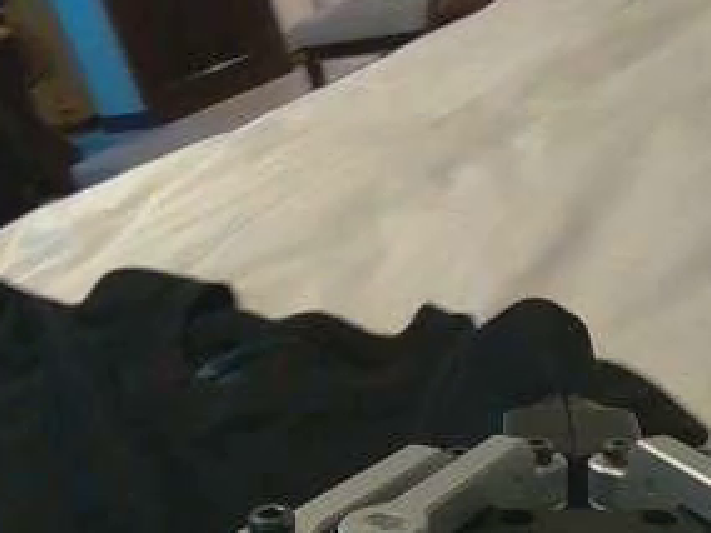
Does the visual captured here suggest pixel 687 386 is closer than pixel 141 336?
Yes

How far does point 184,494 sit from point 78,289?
0.348m

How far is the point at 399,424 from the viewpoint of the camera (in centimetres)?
37.3

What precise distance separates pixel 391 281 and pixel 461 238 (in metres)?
0.045

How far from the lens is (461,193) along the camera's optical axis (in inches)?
22.77

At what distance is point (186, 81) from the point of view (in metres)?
5.032

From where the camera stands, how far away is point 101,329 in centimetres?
54.0

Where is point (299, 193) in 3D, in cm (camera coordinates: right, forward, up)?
(-3.6, 66.9, 4.9)

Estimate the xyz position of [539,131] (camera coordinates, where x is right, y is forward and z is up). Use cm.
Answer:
(12.0, 62.8, 8.8)

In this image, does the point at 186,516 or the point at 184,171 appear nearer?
the point at 186,516

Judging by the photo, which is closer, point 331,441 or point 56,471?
point 331,441

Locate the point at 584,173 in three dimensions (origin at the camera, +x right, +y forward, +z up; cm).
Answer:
(12.9, 53.8, 5.2)

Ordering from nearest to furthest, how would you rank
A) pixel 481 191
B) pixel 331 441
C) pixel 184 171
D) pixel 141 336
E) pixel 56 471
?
pixel 331 441 → pixel 56 471 → pixel 141 336 → pixel 481 191 → pixel 184 171

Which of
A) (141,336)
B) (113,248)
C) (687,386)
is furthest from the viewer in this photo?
(113,248)

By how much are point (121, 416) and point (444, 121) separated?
14.09 inches

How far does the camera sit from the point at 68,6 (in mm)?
4920

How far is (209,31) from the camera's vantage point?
5072 millimetres

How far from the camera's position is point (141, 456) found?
15.95 inches

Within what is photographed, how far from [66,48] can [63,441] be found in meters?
4.971

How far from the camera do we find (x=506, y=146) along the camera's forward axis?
0.625 meters

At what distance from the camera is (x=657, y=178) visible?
1.643ft

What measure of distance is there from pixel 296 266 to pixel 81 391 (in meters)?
0.143

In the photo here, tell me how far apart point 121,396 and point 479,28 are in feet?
2.488
